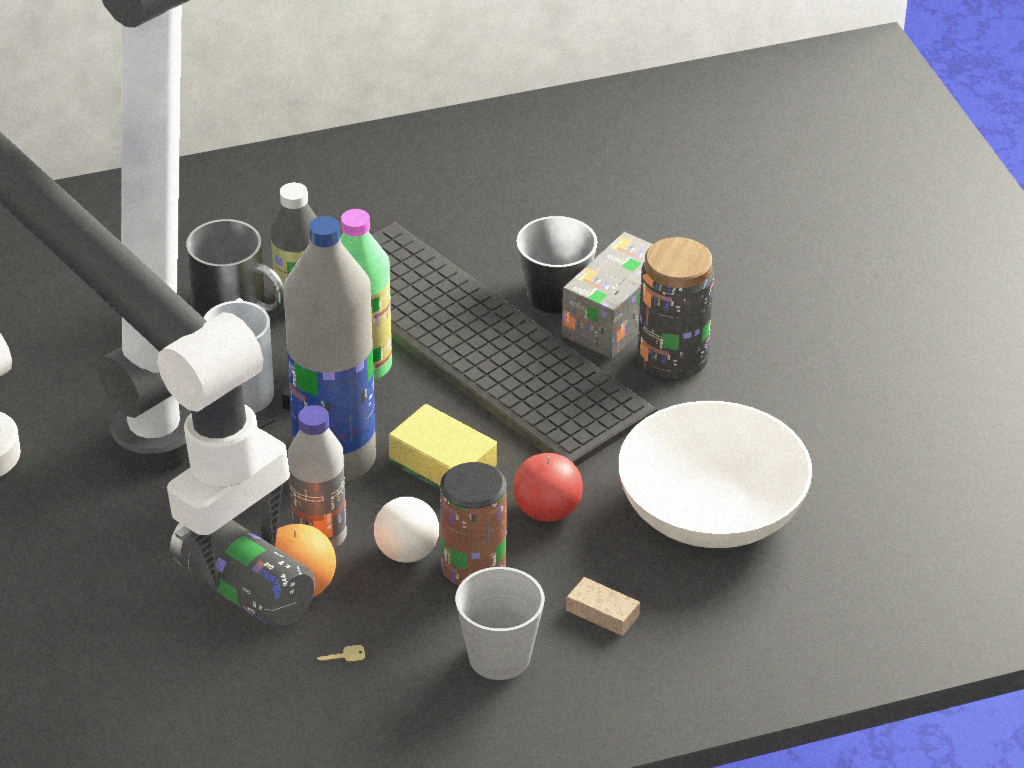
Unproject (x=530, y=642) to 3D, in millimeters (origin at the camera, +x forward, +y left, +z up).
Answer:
(2799, -18, -251)

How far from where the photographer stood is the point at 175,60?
267.6 centimetres

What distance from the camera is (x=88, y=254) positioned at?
103.10 inches

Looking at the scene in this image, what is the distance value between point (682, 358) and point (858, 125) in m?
0.531

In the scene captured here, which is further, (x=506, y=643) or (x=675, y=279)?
(x=675, y=279)

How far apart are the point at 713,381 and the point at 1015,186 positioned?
0.516m

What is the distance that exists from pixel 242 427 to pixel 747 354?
30.20 inches

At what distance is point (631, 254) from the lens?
3207 millimetres

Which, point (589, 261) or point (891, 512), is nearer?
point (891, 512)

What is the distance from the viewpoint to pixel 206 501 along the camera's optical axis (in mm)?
2624

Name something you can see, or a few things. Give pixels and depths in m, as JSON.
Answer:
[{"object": "cup", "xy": [499, 620], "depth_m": 2.854}, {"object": "keyboard", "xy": [503, 355], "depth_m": 3.159}]

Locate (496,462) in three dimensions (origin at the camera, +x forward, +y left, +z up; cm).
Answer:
(303.9, 1.6, -8.3)

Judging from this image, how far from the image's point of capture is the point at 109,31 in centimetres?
330.5

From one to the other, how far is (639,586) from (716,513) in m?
0.132

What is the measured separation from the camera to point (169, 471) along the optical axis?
3041mm

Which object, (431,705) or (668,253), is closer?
(431,705)

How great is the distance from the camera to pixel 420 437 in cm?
302.4

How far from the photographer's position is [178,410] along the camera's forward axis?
3.039 metres
